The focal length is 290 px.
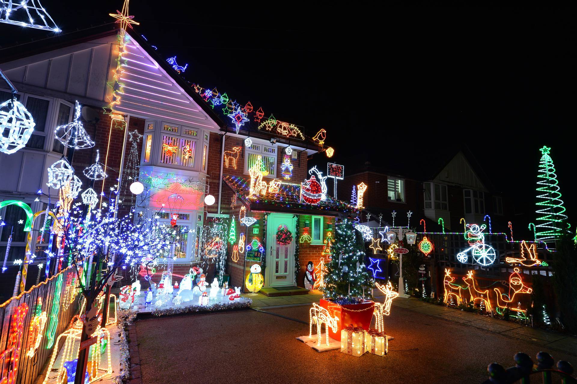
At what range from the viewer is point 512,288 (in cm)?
896

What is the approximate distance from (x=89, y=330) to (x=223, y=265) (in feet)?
27.3

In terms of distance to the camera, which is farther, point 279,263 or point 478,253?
point 279,263

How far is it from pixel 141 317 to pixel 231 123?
8330mm

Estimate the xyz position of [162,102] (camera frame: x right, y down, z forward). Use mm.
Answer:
(-4998, -3571, 11352)

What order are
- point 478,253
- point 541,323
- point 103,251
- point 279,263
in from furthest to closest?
point 279,263, point 478,253, point 541,323, point 103,251

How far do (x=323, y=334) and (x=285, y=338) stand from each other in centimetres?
95

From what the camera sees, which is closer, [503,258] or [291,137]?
[503,258]

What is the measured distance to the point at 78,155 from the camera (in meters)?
10.4

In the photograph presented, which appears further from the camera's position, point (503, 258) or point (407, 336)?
point (503, 258)

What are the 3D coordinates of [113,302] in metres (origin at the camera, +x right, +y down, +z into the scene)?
(-5.74, 3.61, 9.37)

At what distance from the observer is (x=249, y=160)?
13594 mm

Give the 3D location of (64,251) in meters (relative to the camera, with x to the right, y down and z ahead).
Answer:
(-5.77, 1.54, 7.37)

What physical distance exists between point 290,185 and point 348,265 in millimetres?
7397

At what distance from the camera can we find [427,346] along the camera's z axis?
6398 millimetres

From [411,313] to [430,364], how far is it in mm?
4128

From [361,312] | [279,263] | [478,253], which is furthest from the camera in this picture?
[279,263]

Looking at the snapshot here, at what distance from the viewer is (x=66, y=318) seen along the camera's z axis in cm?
639

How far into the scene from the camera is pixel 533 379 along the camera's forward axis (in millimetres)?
5211

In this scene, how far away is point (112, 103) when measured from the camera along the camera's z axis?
10117 millimetres

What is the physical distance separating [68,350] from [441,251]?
11.9 m

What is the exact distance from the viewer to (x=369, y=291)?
7.61 m

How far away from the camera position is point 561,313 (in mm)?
7898
